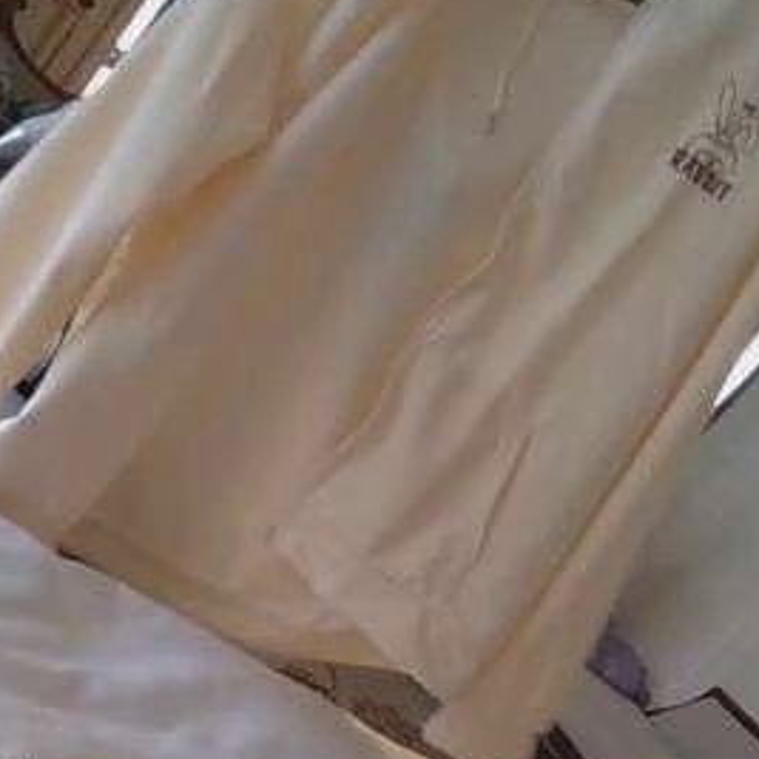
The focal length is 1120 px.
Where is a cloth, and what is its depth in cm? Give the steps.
Pixel: (419, 234)
Opposite edges: (126, 62), (724, 378)
Span in pixels = sqrt((724 - 126)^2 + (378 - 62)^2) = 676 px
Real span ≈ 51.6 cm
Depth = focal length * real span / span in pixels = 1120 * 51.6 / 676 = 85.5 cm
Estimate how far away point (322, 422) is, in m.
0.897
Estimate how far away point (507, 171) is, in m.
0.842
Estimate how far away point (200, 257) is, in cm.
81.8
